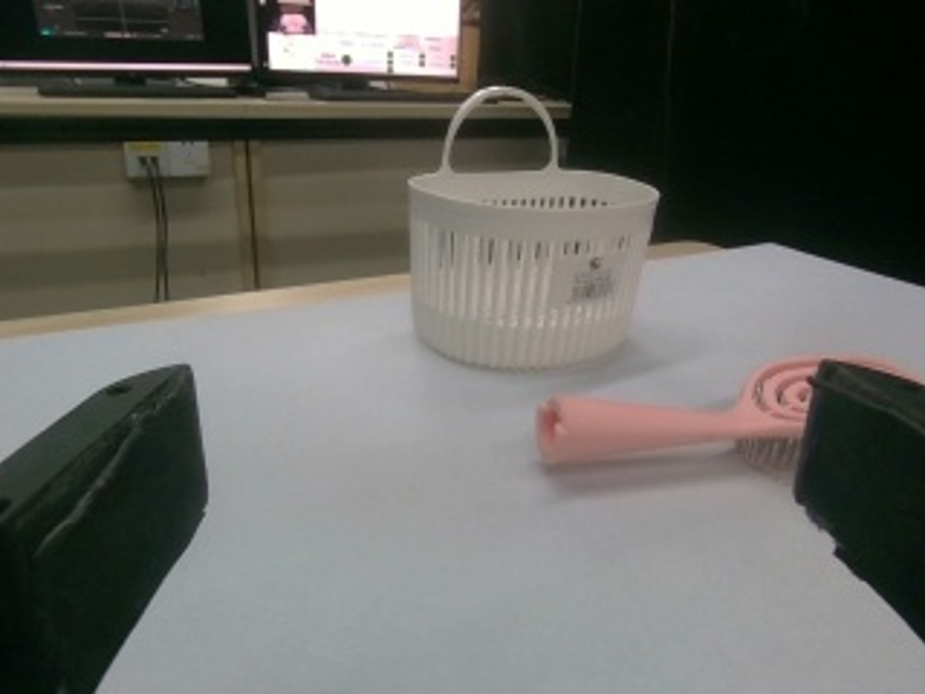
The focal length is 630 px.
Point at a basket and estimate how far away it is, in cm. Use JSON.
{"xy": [527, 238], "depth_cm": 33.7}
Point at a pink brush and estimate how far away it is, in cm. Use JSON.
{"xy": [591, 429], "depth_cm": 26.8}
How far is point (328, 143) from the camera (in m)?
1.50
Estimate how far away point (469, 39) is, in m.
1.92
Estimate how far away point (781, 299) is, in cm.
51.4
